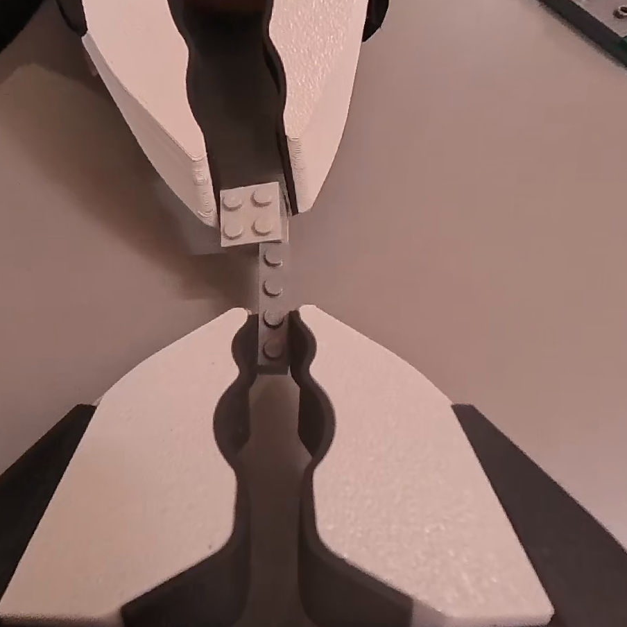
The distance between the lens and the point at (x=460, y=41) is 9 inches.
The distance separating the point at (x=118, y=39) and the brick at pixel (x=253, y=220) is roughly 2 inches.
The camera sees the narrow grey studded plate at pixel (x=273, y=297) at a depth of 5 inches.
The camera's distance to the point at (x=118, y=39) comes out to 5 inches.
